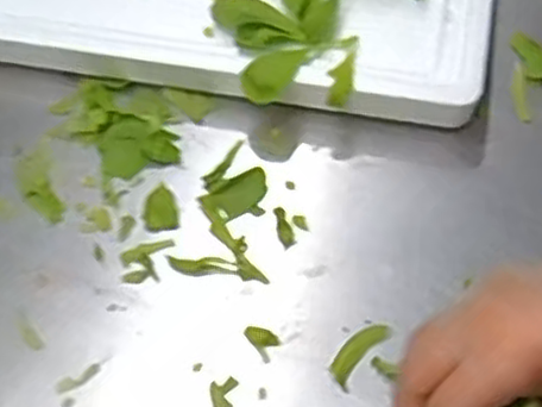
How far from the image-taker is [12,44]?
543mm

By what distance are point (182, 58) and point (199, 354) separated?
185mm

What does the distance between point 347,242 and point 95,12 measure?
0.234 meters

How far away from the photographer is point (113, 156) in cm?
54.5

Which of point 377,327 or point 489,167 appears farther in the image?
point 489,167

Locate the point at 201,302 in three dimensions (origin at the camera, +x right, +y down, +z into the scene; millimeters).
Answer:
(-42, 59, 501)

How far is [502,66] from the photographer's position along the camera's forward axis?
0.556 meters

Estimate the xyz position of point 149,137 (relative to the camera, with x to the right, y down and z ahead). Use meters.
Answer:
(-0.079, -0.043, 0.535)

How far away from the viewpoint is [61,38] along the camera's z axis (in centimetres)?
54.0

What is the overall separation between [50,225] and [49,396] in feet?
0.349

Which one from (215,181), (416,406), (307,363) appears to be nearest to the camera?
(416,406)

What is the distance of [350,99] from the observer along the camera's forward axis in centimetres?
51.2

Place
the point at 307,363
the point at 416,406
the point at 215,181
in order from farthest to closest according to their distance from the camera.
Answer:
the point at 215,181 > the point at 307,363 > the point at 416,406

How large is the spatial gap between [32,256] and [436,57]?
0.287 metres

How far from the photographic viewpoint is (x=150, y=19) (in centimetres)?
55.9

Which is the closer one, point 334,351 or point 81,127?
point 334,351

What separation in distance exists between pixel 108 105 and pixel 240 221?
12.3cm

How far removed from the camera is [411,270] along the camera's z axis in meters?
0.506

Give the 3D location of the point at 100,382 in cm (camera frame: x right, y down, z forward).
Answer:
(-9.8, 10.3, 48.5)

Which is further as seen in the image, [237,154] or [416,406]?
[237,154]

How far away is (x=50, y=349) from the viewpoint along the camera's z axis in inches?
19.46

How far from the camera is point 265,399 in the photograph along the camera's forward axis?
475mm
